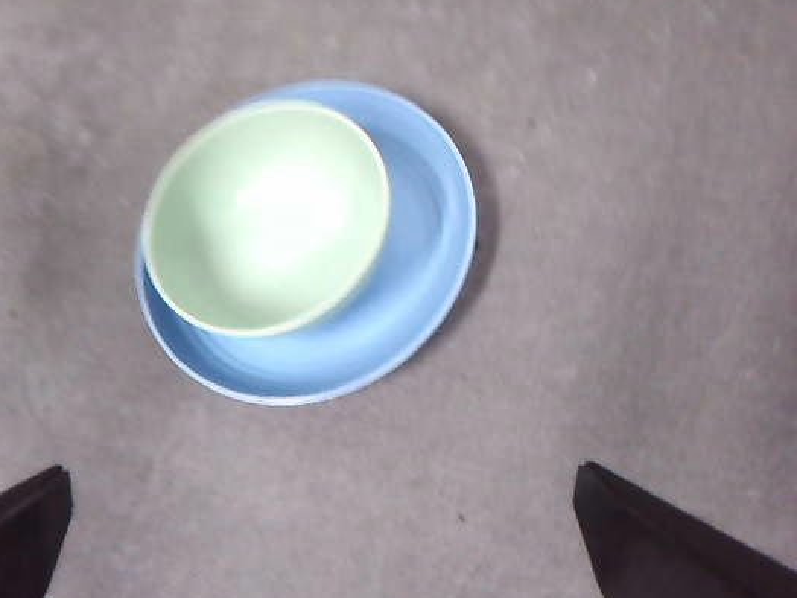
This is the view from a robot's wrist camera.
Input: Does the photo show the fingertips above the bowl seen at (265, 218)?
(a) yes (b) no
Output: (b) no
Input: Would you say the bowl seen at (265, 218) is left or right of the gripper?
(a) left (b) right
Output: (a) left
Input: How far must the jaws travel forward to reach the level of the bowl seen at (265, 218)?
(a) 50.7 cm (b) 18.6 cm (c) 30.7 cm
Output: (c) 30.7 cm
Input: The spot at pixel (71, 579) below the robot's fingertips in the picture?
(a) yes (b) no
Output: (a) yes
